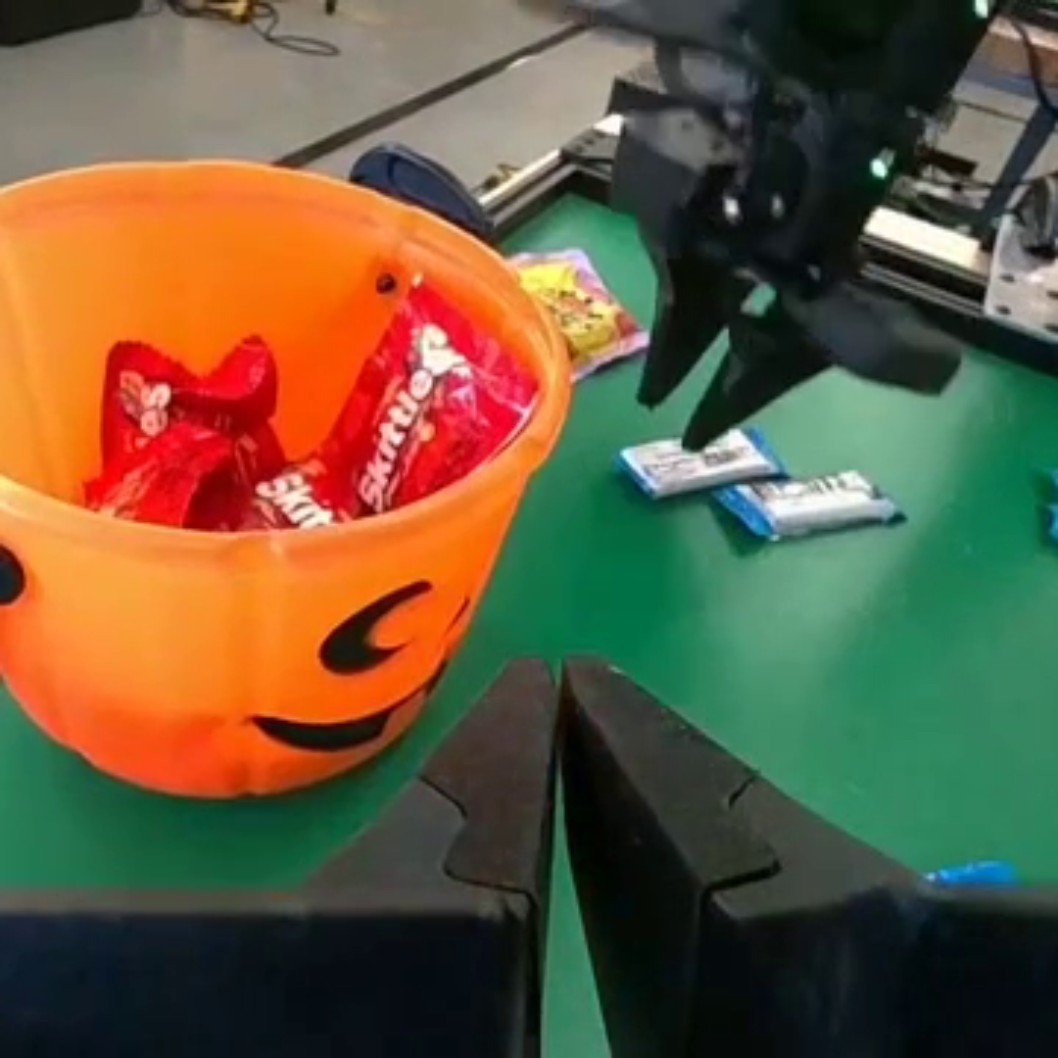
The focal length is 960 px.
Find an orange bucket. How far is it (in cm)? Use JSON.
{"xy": [224, 659], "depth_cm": 21.5}
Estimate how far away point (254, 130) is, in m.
2.786
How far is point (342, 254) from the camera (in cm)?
31.9
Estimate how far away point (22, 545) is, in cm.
19.3
